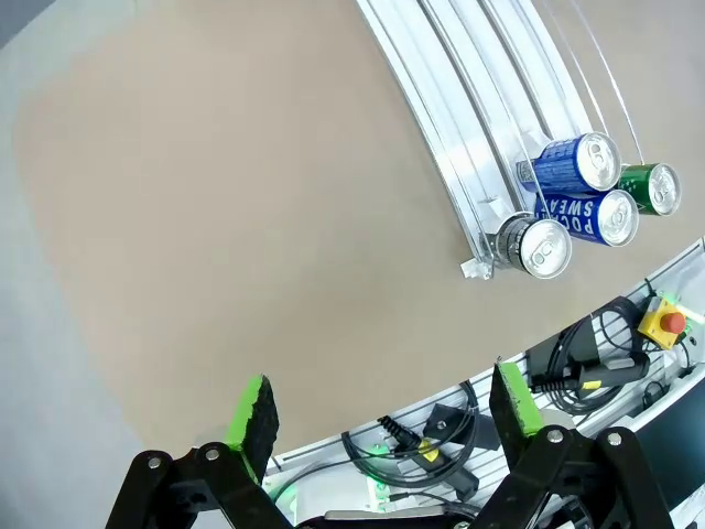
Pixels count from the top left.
Depth-wise, how much farther is the emergency stop button at pixel (670, 322) than point (116, 137)? Round it. Not visible? Then just say not visible.
The emergency stop button at pixel (670, 322) sits deeper in the scene than point (116, 137), by 5 in.
How much distance lies between point (273, 151) and point (44, 400), point to point? Round it.
The segment joining point (273, 151) and point (44, 400) has a length of 49 in.
